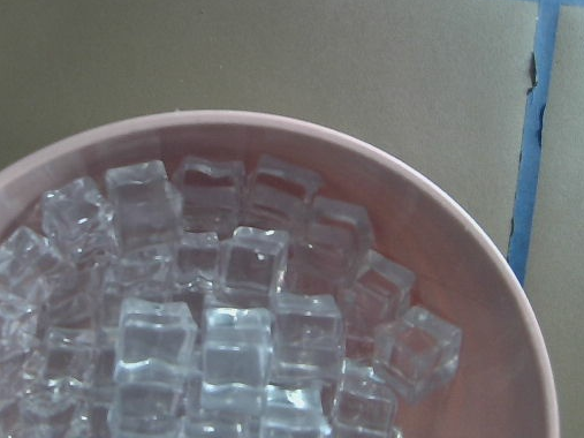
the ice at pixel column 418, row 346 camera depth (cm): 18.9
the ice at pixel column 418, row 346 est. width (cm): 2.8
